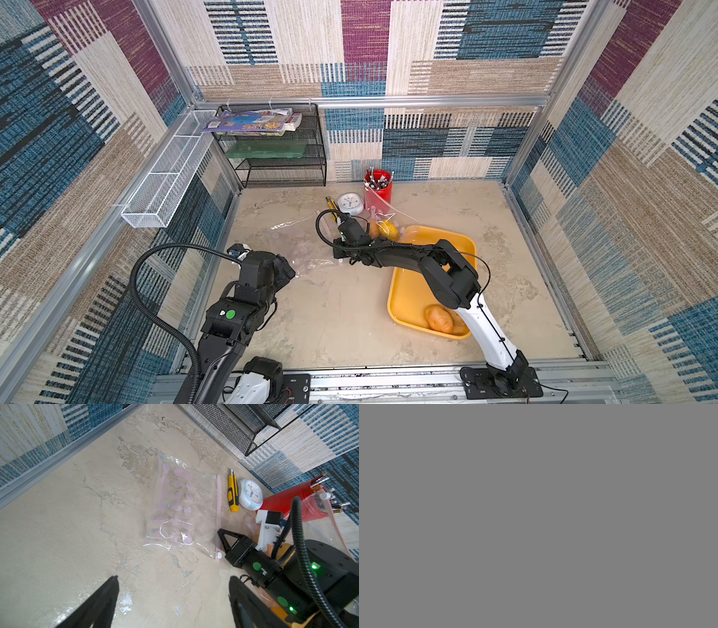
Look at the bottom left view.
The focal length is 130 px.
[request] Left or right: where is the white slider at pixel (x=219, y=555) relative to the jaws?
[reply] right
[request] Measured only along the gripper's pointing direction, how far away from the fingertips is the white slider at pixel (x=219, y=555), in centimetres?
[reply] 19.9 cm
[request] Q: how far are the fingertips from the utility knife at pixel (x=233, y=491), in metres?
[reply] 0.410 m
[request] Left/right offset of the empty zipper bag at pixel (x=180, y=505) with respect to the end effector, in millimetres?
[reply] 21 mm right
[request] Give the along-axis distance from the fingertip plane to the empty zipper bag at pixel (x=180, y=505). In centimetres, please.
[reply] 26.2 cm
